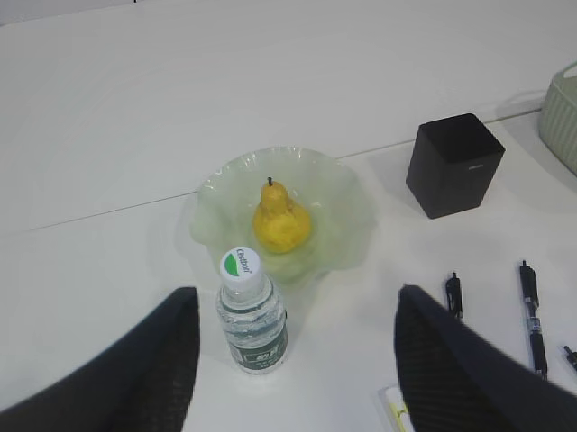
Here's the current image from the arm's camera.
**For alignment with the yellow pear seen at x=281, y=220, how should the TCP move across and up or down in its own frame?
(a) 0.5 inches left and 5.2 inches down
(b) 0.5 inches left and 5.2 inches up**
(a) 0.5 inches left and 5.2 inches down

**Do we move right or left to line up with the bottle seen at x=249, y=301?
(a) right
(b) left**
(b) left

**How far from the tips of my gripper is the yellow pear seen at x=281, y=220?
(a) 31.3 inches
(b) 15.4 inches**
(b) 15.4 inches

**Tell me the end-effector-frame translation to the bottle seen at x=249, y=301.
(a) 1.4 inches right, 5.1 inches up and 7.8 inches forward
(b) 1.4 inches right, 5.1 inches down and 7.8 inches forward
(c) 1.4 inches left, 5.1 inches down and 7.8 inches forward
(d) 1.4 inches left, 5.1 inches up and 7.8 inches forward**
(c) 1.4 inches left, 5.1 inches down and 7.8 inches forward

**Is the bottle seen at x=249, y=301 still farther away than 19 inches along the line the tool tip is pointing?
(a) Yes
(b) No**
(b) No

